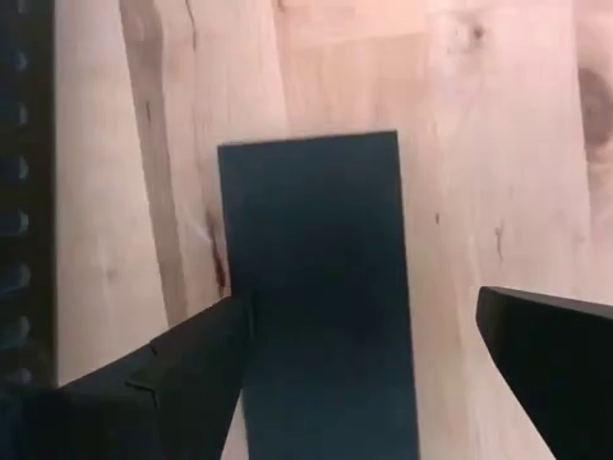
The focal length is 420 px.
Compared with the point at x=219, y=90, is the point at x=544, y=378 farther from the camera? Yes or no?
no
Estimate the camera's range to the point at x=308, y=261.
4.6 in
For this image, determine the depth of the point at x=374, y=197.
4.5 in
